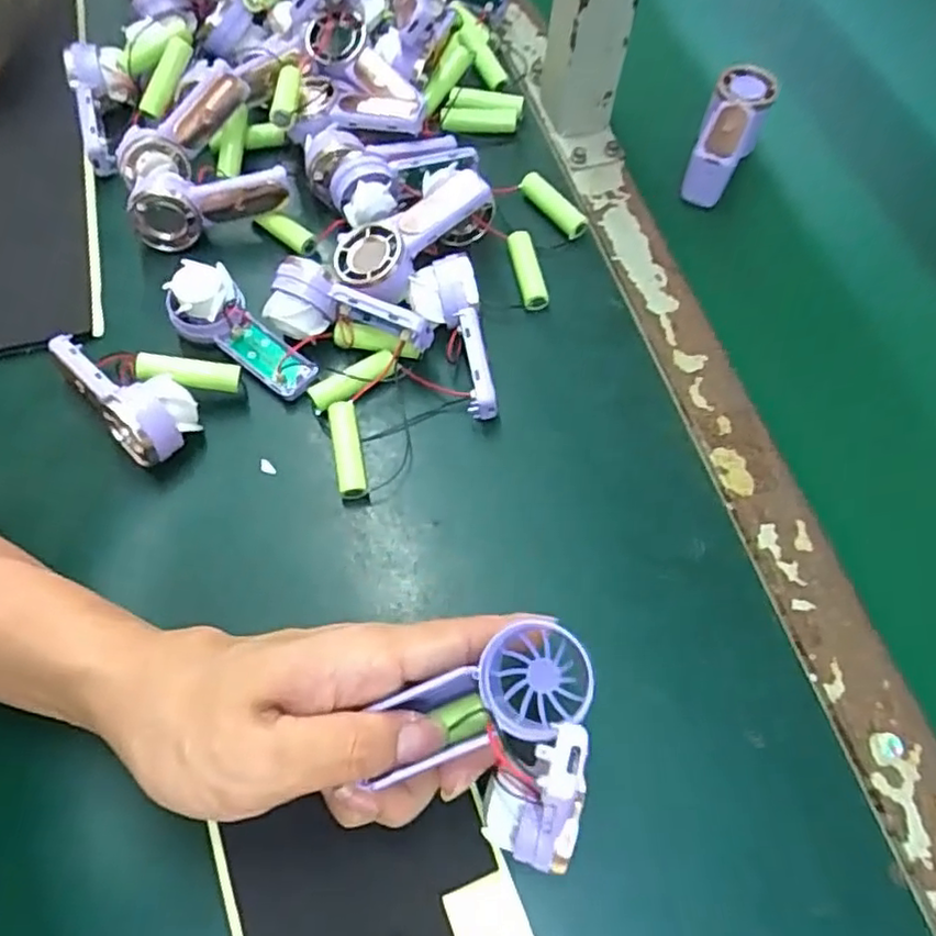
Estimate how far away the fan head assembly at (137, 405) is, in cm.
36.0
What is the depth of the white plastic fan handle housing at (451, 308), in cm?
38.0
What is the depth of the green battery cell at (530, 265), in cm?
41.5
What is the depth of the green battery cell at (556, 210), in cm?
43.6
